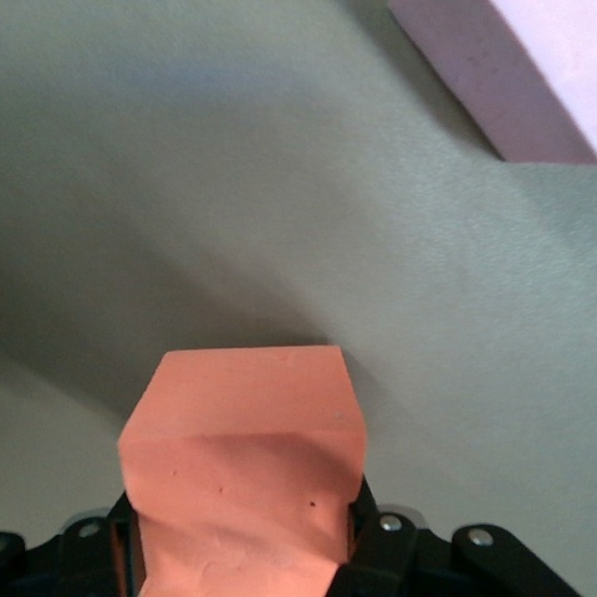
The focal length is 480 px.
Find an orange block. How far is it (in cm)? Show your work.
Location: (244, 440)
Edge pixels: (122, 471), (362, 471)
Size in pixels = 362 - 122 = 240 px
Physical size: about 5.8 cm
Distance from the camera = focal length * physical size / size in pixels = 480 * 5.8 / 240 = 11.6 cm
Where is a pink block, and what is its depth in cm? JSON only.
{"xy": [567, 81], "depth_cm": 9.9}
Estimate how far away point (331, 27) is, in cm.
14.9
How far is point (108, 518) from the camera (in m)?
0.119
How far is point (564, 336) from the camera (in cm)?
17.2
